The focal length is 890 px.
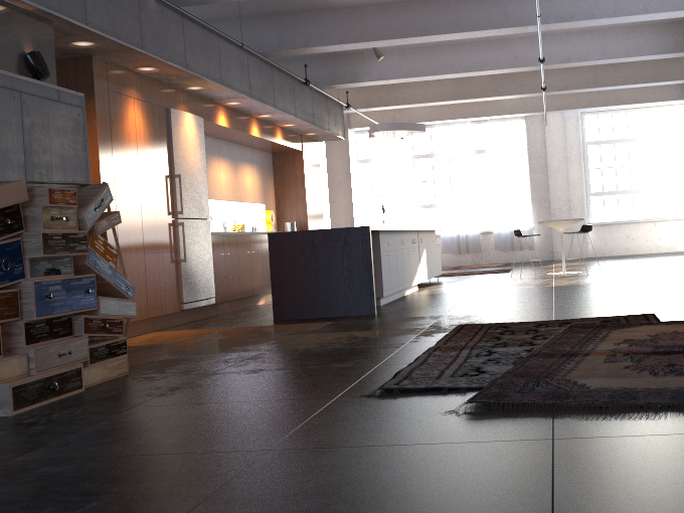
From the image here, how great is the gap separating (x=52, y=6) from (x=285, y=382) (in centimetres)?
374

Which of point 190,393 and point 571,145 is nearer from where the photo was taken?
point 190,393

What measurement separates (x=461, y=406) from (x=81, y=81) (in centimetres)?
603

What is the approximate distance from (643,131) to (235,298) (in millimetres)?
14198

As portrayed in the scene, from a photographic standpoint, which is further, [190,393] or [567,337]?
[567,337]

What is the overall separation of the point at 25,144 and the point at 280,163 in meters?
9.05

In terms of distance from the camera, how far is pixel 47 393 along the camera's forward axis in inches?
207

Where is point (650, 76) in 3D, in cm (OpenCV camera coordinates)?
(590, -345, 1653)

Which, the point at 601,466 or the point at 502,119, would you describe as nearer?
the point at 601,466

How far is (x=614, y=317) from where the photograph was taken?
7.24 meters

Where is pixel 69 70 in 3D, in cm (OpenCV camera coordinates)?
(-255, -176, 870)

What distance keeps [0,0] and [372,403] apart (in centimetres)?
430

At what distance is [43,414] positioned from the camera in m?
4.86

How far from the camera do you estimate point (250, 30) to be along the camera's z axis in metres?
12.3

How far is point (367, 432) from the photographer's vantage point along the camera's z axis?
12.2 ft

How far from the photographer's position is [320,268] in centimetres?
975

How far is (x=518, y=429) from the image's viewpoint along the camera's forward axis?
3.50m

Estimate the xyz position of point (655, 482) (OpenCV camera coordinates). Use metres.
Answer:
(0.94, 0.68, 2.61)

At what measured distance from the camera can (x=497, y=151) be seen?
22.8 m

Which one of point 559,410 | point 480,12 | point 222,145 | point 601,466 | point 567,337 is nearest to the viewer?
point 601,466

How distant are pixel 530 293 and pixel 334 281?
2.81m

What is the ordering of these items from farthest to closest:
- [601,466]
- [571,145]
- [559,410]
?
1. [571,145]
2. [559,410]
3. [601,466]

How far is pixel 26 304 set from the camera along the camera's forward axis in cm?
531
